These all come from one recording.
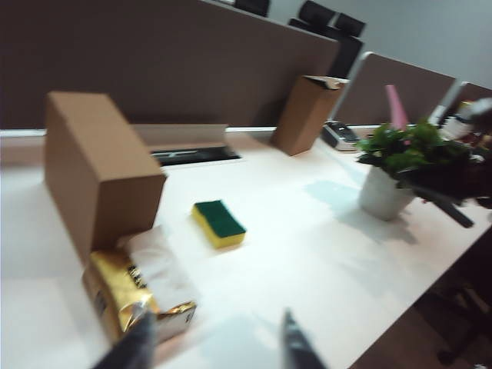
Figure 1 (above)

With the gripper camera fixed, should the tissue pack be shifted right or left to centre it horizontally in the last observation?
right
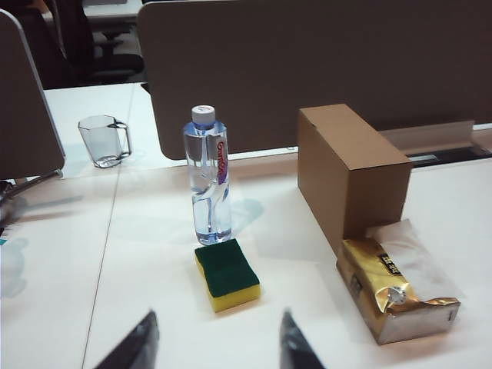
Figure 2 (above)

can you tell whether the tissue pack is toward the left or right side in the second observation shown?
right
